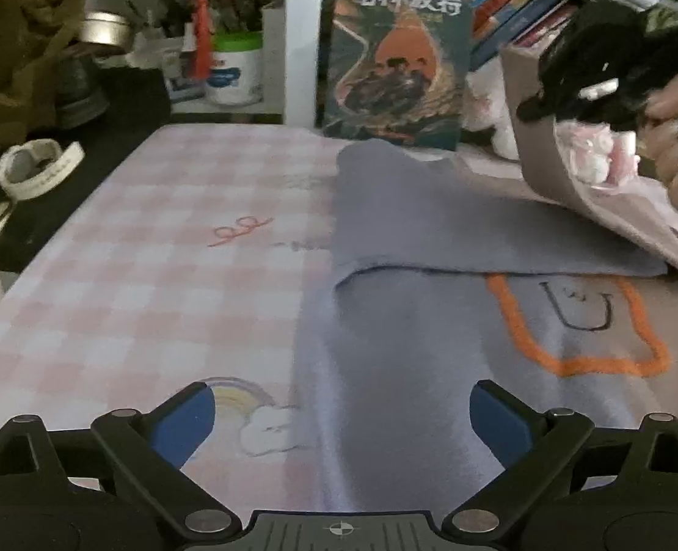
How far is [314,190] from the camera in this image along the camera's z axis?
431mm

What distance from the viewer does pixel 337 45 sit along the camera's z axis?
496 millimetres

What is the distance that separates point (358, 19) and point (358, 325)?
0.383 metres

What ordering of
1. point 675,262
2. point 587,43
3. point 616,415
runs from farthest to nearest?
point 675,262 > point 616,415 > point 587,43

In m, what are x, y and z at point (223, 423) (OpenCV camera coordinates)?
(-0.061, 0.079, 0.229)

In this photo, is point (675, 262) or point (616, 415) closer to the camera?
point (616, 415)

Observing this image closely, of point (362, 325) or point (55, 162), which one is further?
point (55, 162)

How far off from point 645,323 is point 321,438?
264 millimetres

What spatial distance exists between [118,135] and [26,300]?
0.818 feet

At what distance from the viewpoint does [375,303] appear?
303 millimetres

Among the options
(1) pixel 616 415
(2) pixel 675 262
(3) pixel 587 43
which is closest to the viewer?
(3) pixel 587 43

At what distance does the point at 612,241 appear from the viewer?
36.5 centimetres

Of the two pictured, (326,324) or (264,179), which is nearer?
(326,324)

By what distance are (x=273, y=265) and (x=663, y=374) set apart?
0.977 ft

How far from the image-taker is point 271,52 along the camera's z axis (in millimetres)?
572

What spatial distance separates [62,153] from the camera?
36.3 centimetres

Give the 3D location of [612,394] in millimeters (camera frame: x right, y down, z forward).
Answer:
(170, 75, 241)

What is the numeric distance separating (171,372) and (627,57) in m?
0.321

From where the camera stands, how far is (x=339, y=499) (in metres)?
0.197

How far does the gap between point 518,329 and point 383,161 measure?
7.68 inches

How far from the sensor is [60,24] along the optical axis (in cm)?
40.0

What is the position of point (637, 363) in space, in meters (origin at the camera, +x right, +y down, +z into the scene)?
(0.207, 0.061, 0.264)

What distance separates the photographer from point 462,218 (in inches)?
14.74
